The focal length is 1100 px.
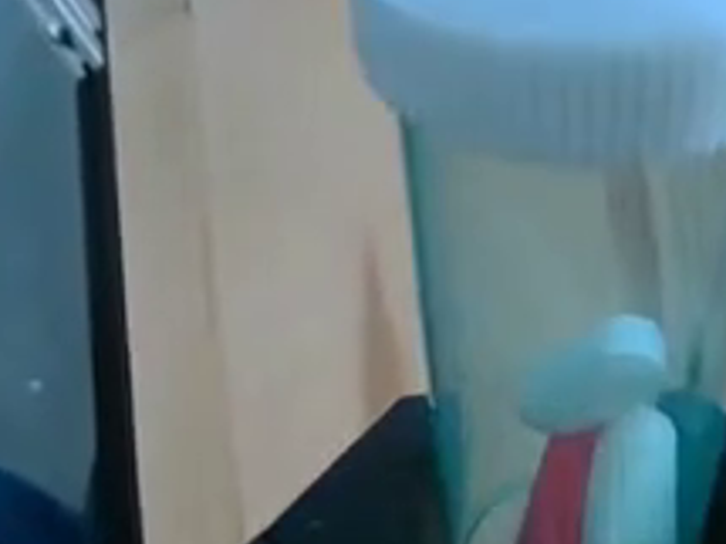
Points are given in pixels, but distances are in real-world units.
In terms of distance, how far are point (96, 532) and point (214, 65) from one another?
18.3 centimetres

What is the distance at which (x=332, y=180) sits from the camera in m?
0.38

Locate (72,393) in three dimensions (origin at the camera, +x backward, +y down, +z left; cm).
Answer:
(-176.4, 18.9, 45.0)

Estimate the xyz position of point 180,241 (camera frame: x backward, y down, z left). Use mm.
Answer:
(-423, -12, 68)

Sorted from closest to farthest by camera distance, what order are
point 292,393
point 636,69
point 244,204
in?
1. point 636,69
2. point 292,393
3. point 244,204

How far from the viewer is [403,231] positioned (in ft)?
1.17

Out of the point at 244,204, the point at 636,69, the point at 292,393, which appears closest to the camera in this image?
the point at 636,69

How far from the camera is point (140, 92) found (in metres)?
0.46

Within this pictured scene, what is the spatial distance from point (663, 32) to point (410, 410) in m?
0.05

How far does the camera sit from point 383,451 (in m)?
0.09

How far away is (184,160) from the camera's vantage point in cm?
43.0

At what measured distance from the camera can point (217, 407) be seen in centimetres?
39.4

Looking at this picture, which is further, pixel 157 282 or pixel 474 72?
pixel 157 282

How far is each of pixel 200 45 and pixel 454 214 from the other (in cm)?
38.5

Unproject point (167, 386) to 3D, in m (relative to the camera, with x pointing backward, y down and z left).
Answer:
(-0.413, 0.042, 0.071)

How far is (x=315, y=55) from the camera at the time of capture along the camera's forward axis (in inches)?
15.57

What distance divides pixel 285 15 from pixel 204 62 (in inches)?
1.71

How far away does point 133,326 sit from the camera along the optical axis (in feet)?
1.41

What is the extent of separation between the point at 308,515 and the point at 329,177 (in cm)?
30.4

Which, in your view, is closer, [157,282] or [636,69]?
[636,69]

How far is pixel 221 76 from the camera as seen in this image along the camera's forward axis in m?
0.43

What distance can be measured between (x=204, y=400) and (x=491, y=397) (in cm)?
33.0
